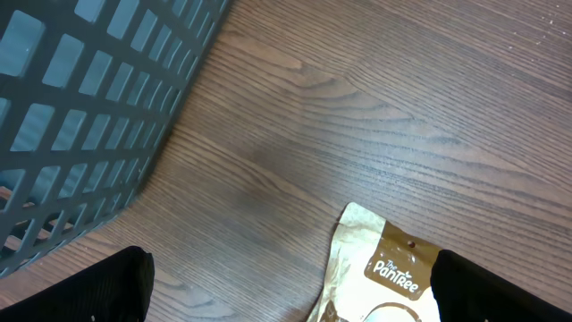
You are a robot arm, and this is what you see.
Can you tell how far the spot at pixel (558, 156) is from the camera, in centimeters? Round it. 30cm.
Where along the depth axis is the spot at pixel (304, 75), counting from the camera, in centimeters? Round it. 32cm.
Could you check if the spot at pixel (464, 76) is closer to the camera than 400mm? Yes.
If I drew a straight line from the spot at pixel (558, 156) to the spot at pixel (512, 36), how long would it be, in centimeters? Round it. 13cm.
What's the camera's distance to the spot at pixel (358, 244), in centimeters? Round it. 30cm.
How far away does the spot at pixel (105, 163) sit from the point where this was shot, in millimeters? 214mm.
